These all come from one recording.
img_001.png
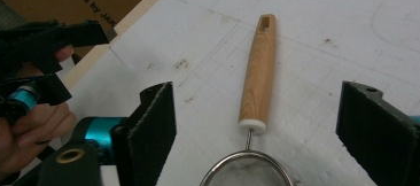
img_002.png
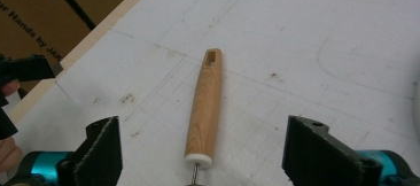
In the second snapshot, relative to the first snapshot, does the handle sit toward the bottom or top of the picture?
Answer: bottom
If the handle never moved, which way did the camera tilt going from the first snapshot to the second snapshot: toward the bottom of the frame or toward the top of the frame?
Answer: toward the top of the frame
